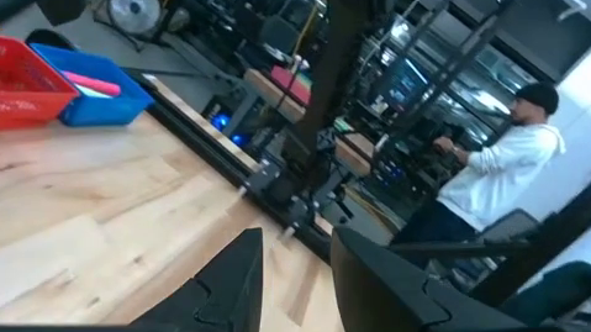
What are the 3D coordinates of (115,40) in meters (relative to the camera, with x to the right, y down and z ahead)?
(-1.727, -1.205, 3.722)

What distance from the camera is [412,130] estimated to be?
3293mm

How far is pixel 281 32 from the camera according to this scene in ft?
12.05

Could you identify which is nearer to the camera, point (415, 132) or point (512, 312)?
point (512, 312)

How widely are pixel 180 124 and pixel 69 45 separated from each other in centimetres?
22.0

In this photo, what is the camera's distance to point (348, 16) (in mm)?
513

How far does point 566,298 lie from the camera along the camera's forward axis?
219.4 centimetres

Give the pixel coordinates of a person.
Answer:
[502, 168]

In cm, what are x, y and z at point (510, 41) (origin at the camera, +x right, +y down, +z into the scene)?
(179.6, -104.6, 352.0)

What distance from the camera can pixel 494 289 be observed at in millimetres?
655

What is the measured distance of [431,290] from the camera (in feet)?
0.23

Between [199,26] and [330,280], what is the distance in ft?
13.65

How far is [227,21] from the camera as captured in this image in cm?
414.8

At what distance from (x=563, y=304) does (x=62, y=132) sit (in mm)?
2557

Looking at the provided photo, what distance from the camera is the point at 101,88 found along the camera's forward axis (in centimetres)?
57.5

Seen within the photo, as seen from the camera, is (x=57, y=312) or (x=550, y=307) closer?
(x=57, y=312)

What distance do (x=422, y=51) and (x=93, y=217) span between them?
353.4 cm

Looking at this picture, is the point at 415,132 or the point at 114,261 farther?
the point at 415,132
